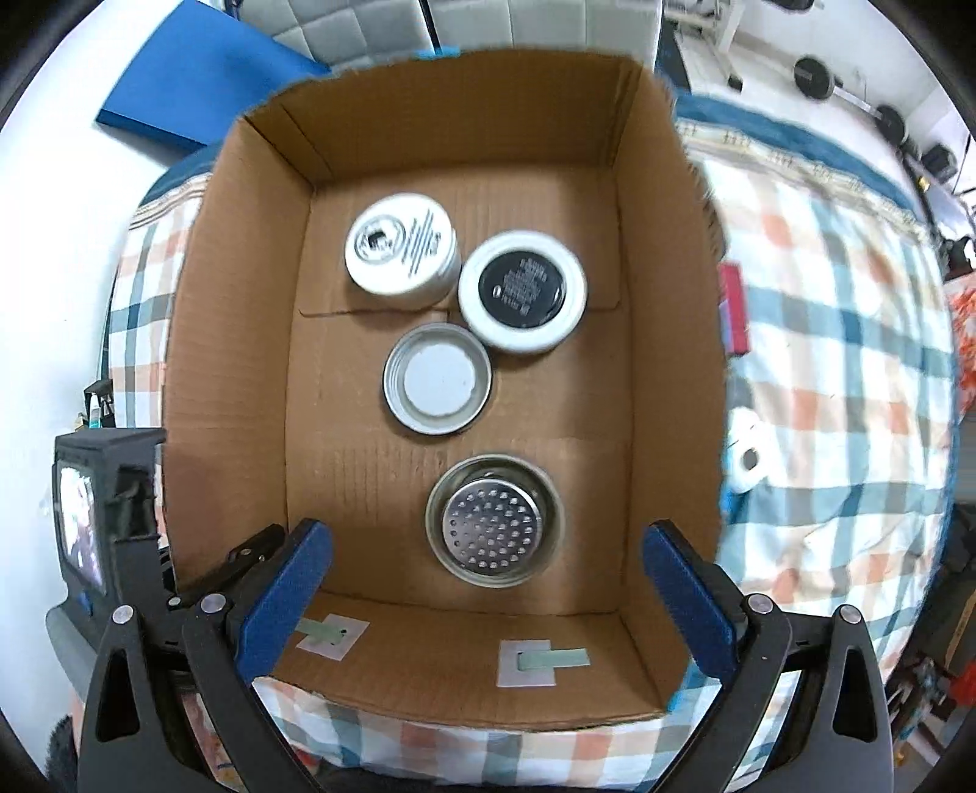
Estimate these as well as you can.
Input: Is the white round compact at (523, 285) too wide relative to a 7 inches gripper opening?
Output: no
Input: quick one: in the image, would the box at (279, 422) go down or up to get to the white round compact?
Output: up
Input: To reach the box at (279, 422), which way would the metal tin at (496, 516) need to slide across the image, right or left?
Output: left
Input: For reaching the white round compact, does the metal tin at (496, 516) go up or down in the picture?
Output: up
Input: quick one: does the box at (279, 422) move right or left to get to the white round compact?
Output: right
